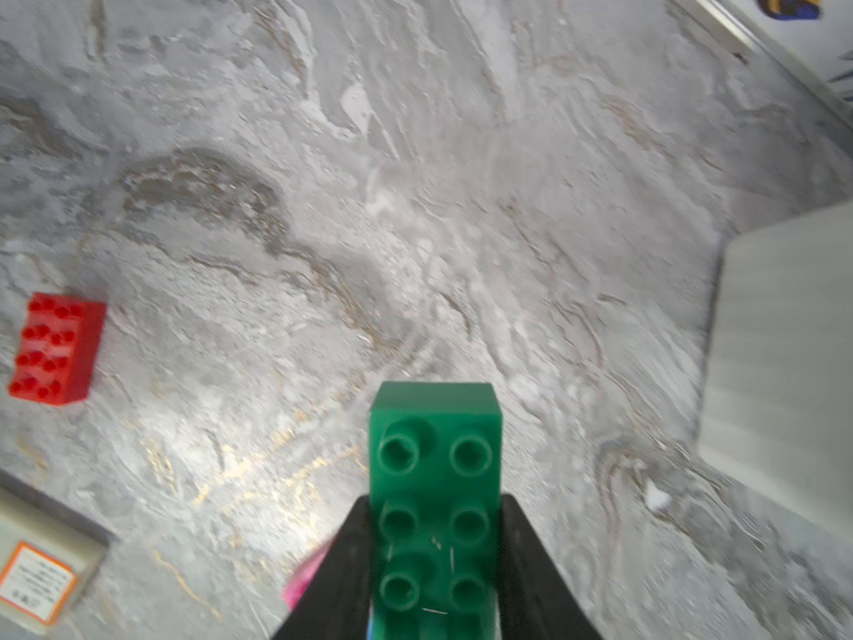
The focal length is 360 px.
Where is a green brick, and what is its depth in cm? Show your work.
Pixel: (434, 423)
Opposite edges: (372, 510), (498, 510)
Span in pixels = 498 - 372 = 126 px
Actual span ≈ 2.9 cm
Distance from the camera = focal length × actual span / span in pixels = 360 × 2.9 / 126 = 8.3 cm
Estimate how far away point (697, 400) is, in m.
0.285
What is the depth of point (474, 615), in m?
0.083
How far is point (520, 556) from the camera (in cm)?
7.1
